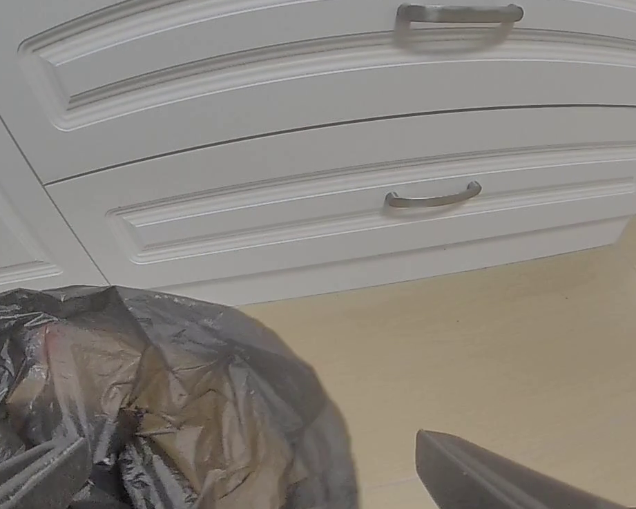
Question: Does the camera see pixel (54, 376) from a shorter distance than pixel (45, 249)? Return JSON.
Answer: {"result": true}

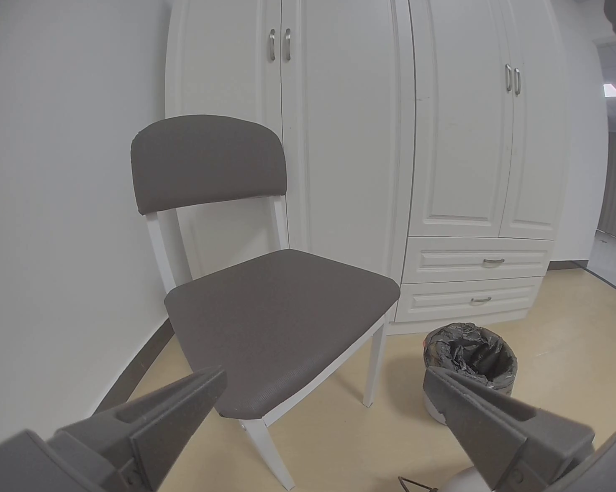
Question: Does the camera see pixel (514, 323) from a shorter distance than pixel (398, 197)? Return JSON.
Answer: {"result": false}

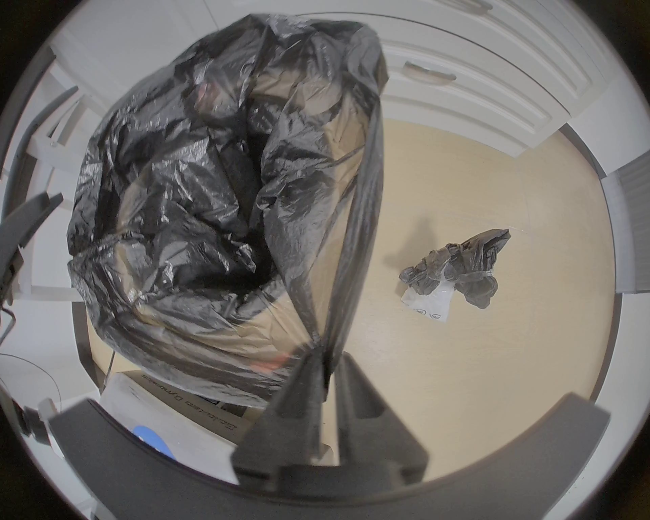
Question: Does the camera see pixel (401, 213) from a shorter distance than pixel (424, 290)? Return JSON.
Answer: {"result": false}

